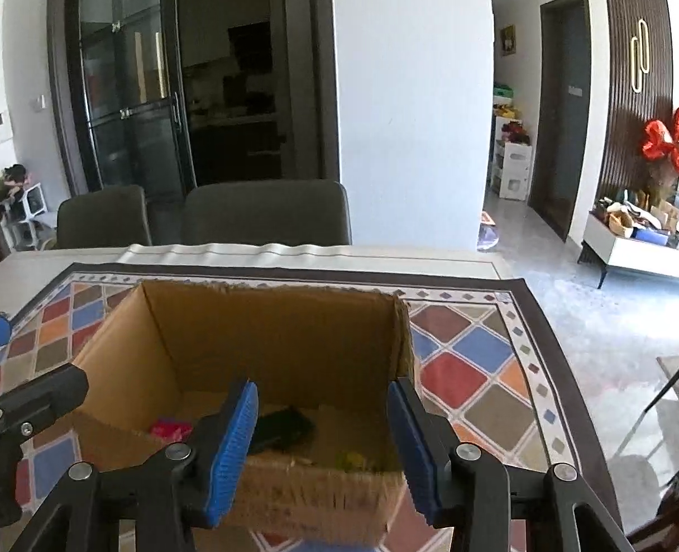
Which has more distance from the camera: the surface at (80, 235) or the surface at (166, 161)?
(1) the surface at (166, 161) (2) the surface at (80, 235)
1

Which has more distance from the camera: the surface at (209, 104) or the surface at (365, 500)?
(1) the surface at (209, 104) (2) the surface at (365, 500)
1

Which has more distance from the camera: the surface at (596, 358) or the surface at (449, 418)?
(1) the surface at (449, 418) (2) the surface at (596, 358)
2

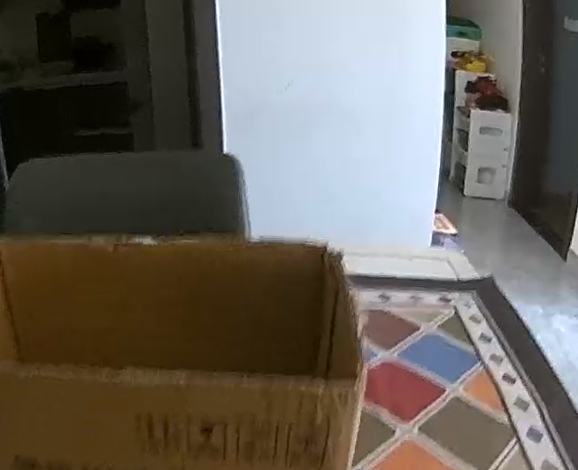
Which has more distance from the camera: the surface at (316, 216) or the surface at (80, 393)?
(1) the surface at (80, 393) (2) the surface at (316, 216)
2

Which has more distance from the camera: the surface at (299, 134) or the surface at (140, 427)?
(1) the surface at (299, 134) (2) the surface at (140, 427)
1

Which has more distance from the camera: the surface at (435, 17) or the surface at (572, 212)?
(1) the surface at (435, 17) (2) the surface at (572, 212)
2

